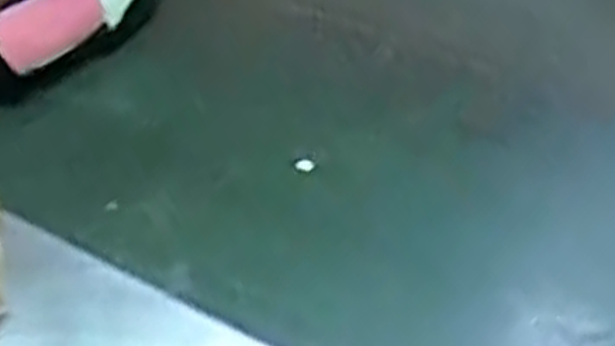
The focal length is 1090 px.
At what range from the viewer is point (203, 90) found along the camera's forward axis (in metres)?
0.91

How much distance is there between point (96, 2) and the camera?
93.9 cm

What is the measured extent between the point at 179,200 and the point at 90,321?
180 millimetres

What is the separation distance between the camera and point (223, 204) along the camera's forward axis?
81.3 cm

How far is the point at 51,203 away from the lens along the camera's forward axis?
0.80m

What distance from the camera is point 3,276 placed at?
2.129 ft

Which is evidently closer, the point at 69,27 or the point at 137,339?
the point at 137,339

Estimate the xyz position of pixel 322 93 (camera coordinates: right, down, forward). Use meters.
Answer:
(0.013, -0.067, 0.931)

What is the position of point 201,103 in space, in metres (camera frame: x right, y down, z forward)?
(-0.087, -0.057, 0.895)

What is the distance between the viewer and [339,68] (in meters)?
0.97

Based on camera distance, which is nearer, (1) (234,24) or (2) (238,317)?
(2) (238,317)

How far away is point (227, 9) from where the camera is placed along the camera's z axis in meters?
1.01

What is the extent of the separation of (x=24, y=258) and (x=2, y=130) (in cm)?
20.2

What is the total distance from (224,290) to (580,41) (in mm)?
506

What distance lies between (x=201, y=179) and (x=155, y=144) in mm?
50

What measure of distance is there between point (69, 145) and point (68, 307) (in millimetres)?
209

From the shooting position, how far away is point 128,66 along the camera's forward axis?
36.81 inches

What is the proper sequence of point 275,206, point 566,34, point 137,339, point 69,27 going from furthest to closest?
1. point 566,34
2. point 69,27
3. point 275,206
4. point 137,339

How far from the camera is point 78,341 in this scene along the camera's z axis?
2.095ft

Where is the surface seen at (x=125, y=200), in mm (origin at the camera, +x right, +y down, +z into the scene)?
(-135, 21, 806)

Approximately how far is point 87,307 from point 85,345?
30 mm

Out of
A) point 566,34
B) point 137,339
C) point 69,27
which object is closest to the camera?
point 137,339

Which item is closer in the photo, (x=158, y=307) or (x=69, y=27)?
(x=158, y=307)
